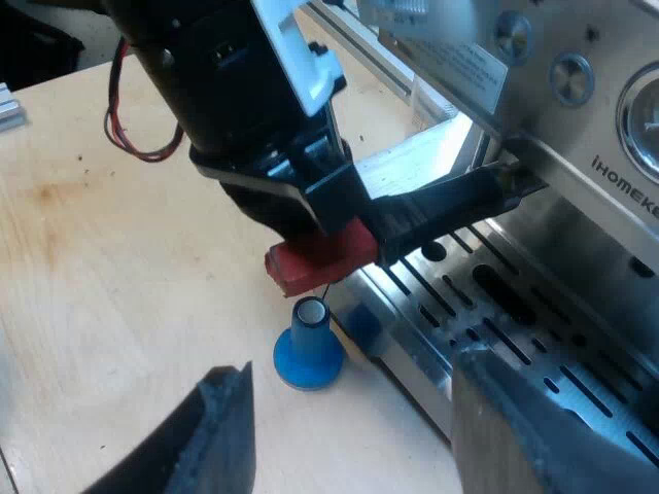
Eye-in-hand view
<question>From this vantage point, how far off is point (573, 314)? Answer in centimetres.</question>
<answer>43.8 cm</answer>
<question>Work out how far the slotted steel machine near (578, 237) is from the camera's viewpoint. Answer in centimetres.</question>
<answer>42.1 cm</answer>
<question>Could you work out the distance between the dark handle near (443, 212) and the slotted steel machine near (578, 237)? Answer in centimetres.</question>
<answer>16.4 cm</answer>
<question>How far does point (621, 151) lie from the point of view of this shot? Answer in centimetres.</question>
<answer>23.5 cm</answer>
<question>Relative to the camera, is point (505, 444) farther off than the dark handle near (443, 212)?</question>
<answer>No</answer>
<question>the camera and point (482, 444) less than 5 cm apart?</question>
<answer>No</answer>
